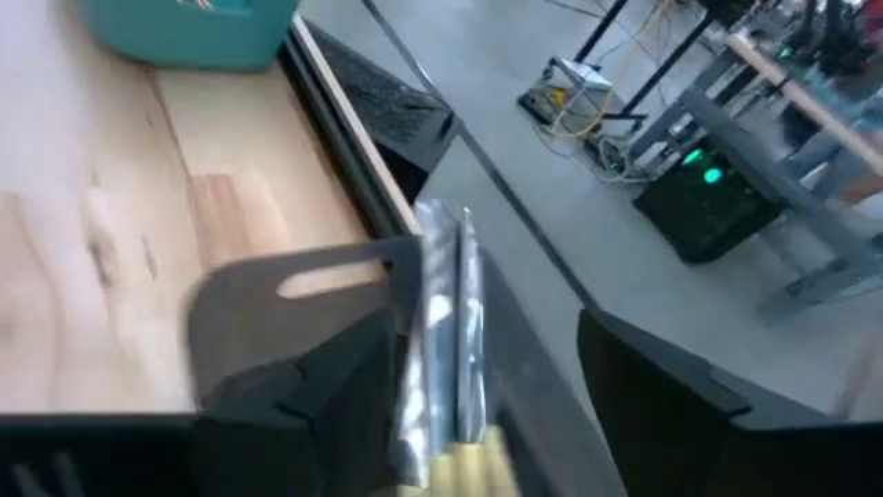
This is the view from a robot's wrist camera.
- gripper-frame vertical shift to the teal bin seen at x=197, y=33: 9 cm up
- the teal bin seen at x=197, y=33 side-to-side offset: 18 cm left
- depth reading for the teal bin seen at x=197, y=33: 29 cm
